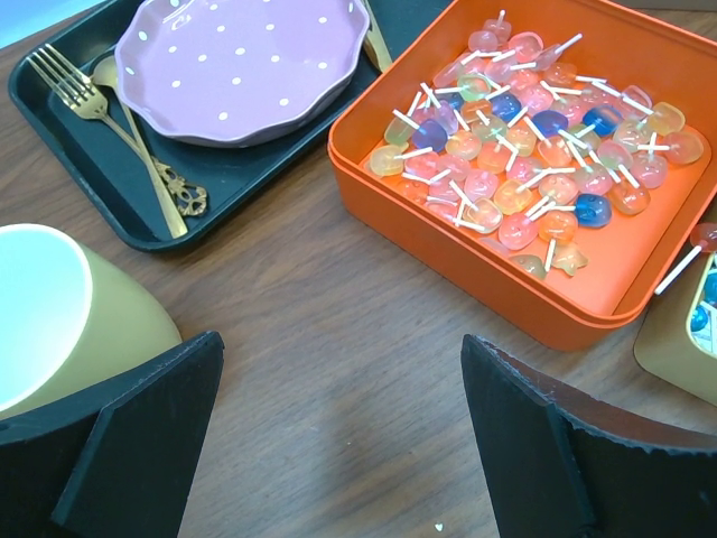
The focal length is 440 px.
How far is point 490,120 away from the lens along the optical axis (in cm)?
29.5

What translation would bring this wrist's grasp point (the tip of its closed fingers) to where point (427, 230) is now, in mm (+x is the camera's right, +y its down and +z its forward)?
(41, -47, 86)

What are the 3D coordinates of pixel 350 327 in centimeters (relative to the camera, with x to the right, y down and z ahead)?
(-0.9, 3.3, 26.1)

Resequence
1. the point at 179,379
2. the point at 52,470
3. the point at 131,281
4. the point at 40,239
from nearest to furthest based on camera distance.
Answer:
the point at 52,470 < the point at 179,379 < the point at 40,239 < the point at 131,281

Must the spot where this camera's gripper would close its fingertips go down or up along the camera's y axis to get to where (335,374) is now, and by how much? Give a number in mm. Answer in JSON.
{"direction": "down", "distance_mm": 34}

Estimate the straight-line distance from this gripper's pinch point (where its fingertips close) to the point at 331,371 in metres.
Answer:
0.11

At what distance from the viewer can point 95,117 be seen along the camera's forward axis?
1.123 ft

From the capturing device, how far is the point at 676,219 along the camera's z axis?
0.26 m

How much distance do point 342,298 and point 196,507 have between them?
13.9 centimetres

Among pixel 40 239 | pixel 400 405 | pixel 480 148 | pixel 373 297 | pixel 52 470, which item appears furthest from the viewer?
pixel 480 148

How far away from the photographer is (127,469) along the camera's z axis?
0.288 feet

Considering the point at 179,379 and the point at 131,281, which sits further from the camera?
the point at 131,281

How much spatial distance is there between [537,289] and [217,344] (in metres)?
0.14

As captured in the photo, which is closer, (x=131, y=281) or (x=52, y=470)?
(x=52, y=470)

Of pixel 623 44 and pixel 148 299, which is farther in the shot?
pixel 623 44

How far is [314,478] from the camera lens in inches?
9.14

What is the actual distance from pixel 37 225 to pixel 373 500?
205 millimetres

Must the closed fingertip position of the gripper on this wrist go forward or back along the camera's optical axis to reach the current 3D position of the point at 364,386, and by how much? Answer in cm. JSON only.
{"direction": "forward", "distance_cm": 9.9}

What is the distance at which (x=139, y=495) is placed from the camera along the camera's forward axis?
0.09 metres

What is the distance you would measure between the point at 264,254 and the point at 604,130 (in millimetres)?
238

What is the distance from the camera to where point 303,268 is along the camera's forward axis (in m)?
0.28

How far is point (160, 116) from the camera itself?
1.053 feet

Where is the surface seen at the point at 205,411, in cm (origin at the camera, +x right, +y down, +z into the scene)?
(-4.9, 4.3, 13.3)

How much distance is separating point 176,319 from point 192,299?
0.02 meters

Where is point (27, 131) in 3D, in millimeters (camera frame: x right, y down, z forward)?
(-273, -114, 348)

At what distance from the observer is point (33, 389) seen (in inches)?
6.27

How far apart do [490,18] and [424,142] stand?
4.27 inches
